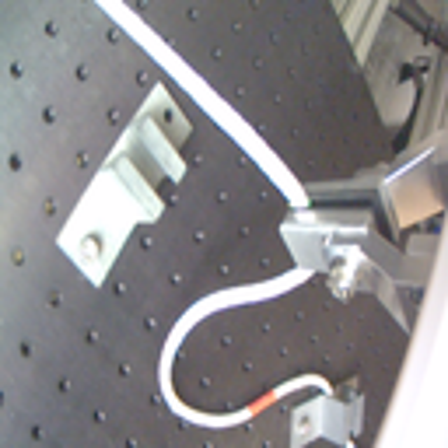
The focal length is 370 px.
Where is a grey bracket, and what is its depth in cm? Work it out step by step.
Position in the image: (124, 194)
Endpoints: (103, 169), (162, 206)
Size in the image = √((162 − 103)² + (206 − 169)²) = 70 px
True size ≈ 3.2 cm
Depth = focal length × true size ÷ size in the image = 370 × 3.2 ÷ 70 = 16.9 cm
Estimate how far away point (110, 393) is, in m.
0.191
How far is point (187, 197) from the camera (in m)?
0.219
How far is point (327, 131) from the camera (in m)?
0.296
